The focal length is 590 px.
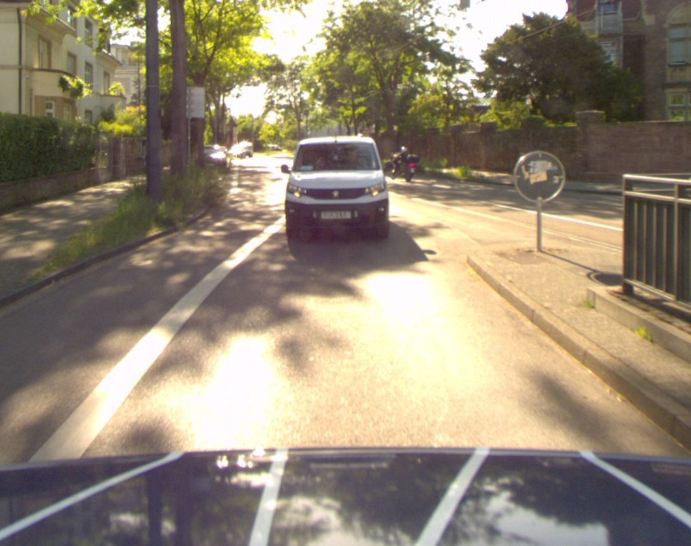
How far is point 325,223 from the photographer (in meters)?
10.0

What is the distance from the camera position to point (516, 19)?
37089mm

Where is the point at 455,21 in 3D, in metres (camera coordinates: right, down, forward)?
(7.13, -16.40, 37.45)

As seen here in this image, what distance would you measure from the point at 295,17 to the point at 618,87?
18635 millimetres

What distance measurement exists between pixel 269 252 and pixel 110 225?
11.7ft

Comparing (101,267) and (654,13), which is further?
(654,13)

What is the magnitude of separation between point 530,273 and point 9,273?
658 cm

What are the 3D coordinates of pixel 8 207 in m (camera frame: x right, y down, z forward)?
(-7.38, -1.36, 12.17)

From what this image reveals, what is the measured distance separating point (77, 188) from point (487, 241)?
12703 millimetres

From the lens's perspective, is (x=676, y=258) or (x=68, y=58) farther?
(x=68, y=58)

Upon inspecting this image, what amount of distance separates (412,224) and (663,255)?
8440 mm

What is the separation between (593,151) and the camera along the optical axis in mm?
23678

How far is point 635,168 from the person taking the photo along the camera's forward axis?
22.8m

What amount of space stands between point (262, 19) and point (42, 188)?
60.0 feet

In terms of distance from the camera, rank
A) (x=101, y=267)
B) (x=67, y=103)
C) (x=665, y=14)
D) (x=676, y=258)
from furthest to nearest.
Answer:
(x=665, y=14), (x=67, y=103), (x=101, y=267), (x=676, y=258)

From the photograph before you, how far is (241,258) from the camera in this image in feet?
30.3

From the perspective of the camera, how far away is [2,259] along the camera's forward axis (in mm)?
8162

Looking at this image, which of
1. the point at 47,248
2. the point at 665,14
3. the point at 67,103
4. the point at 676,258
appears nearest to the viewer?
the point at 676,258

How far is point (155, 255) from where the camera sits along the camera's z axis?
9480 mm

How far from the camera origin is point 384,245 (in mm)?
10194

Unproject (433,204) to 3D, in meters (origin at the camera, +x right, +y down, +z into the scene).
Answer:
(2.40, -1.97, 16.99)

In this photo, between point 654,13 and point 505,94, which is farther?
point 654,13

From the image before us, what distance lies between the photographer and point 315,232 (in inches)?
396
